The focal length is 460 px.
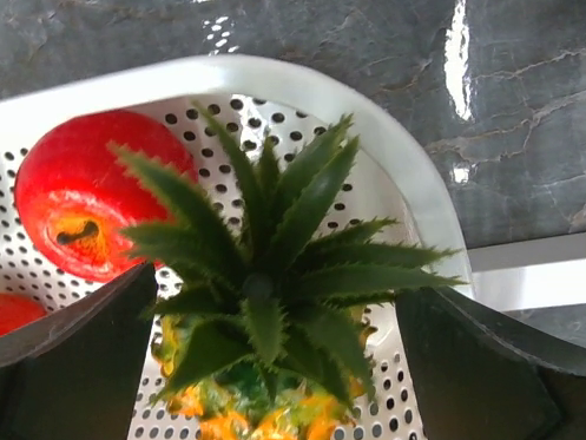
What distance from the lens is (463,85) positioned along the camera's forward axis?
0.20m

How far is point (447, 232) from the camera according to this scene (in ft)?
0.45

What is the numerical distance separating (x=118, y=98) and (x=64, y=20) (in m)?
0.11

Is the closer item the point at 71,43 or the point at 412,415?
the point at 71,43

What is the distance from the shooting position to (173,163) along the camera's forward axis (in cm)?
19.5

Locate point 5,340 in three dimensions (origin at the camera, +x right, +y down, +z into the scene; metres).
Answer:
(-0.055, 0.023, 0.087)

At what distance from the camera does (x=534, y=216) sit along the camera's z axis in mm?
227

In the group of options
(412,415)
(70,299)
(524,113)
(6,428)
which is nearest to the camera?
(6,428)

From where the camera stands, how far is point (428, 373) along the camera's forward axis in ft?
0.38

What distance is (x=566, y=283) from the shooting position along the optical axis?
22.4 centimetres

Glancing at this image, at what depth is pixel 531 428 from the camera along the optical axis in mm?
70

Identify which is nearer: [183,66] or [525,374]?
[525,374]

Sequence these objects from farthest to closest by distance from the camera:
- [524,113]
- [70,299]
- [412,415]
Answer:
[70,299] > [412,415] > [524,113]

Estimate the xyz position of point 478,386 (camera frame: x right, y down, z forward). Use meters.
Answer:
(0.035, 0.031, 0.088)

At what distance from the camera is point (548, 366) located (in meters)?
0.07

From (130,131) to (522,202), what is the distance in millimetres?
185

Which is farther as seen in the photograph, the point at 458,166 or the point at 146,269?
the point at 458,166

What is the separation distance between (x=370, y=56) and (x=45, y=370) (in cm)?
17.1

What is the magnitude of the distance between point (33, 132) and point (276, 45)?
0.474 ft

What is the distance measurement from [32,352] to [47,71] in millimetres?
195

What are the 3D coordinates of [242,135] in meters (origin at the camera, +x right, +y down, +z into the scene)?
(-0.025, -0.042, 0.224)

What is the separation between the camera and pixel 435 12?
7.22 inches

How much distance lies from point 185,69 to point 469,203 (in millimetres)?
160
